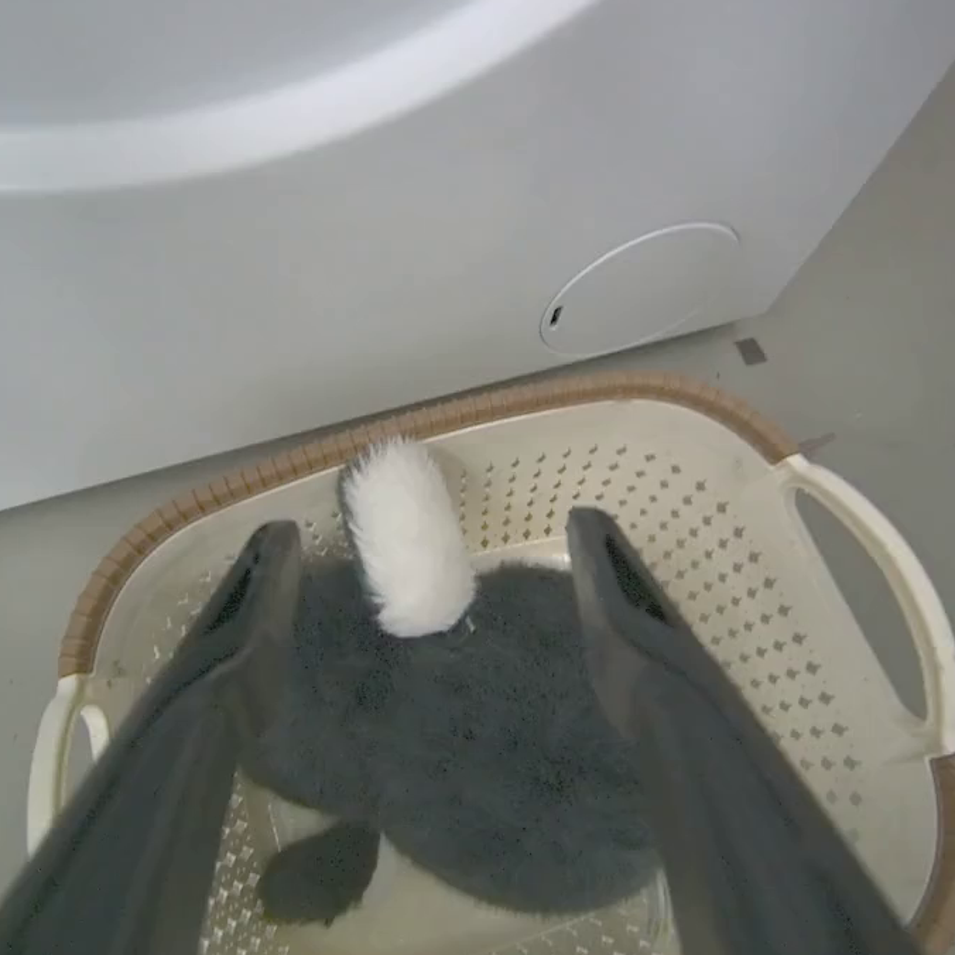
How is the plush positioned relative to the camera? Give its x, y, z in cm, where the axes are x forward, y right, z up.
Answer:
(27.2, 1.4, -10.8)
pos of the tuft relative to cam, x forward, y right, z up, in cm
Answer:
(27.7, -0.8, -2.2)
